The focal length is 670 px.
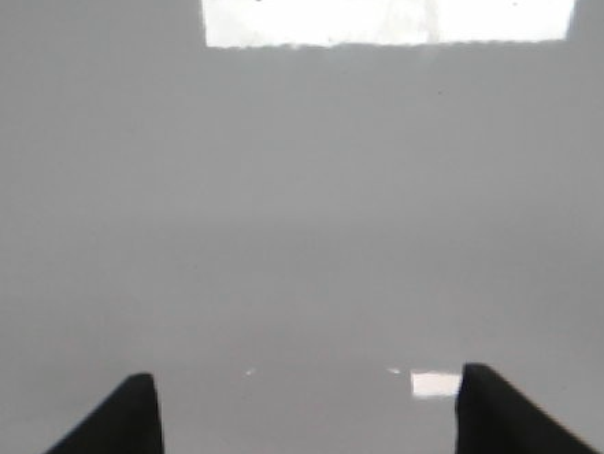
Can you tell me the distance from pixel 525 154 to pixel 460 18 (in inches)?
2.95

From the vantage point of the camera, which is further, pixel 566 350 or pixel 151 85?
pixel 151 85

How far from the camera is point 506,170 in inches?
12.83

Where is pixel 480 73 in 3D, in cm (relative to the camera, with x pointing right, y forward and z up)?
(8.8, 33.2, 7.6)

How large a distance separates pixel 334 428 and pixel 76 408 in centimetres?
12.3

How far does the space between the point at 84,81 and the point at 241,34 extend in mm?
82

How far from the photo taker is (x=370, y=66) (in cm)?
33.4

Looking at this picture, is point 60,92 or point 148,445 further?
point 60,92

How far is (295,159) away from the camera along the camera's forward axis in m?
0.33

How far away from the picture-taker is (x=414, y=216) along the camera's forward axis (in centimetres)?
32.5

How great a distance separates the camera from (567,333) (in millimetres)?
316

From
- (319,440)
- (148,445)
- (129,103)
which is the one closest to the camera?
(148,445)

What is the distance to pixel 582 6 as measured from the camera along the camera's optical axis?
33.4 centimetres

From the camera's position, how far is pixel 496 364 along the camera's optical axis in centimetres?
31.5

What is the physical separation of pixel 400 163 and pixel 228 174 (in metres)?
0.09

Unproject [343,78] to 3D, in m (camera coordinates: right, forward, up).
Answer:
(0.020, 0.334, 0.074)

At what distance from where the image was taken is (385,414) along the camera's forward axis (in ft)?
1.03

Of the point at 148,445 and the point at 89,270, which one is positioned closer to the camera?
the point at 148,445

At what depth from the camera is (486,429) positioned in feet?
0.33

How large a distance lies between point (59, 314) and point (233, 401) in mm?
93

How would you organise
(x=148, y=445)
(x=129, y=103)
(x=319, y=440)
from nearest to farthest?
(x=148, y=445) → (x=319, y=440) → (x=129, y=103)

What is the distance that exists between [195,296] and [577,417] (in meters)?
0.19

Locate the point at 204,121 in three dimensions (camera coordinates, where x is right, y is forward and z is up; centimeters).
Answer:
(-4.8, 33.4, 5.2)
